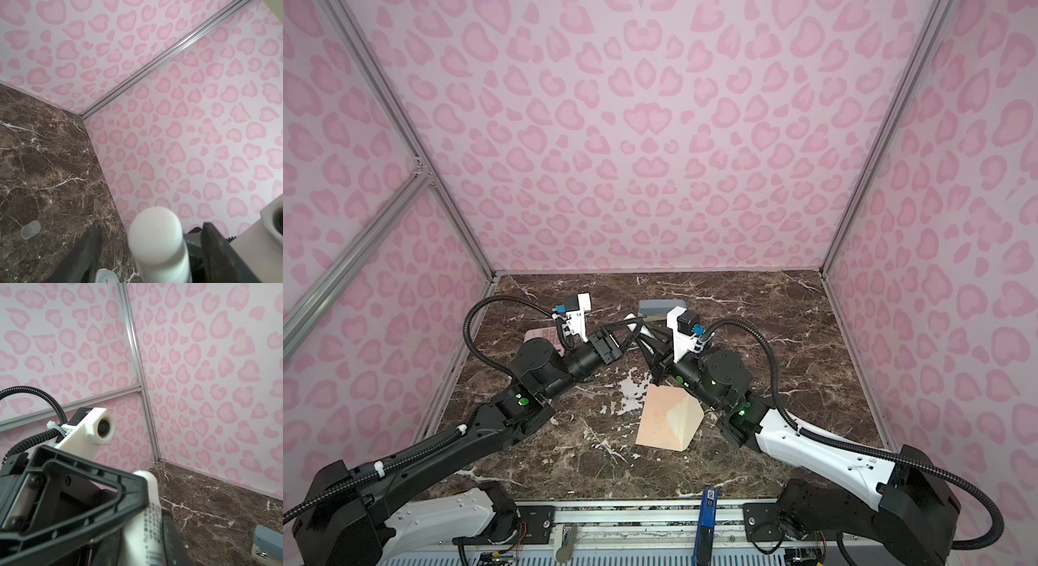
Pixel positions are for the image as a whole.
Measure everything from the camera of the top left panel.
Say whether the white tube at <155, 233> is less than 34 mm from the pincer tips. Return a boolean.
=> true
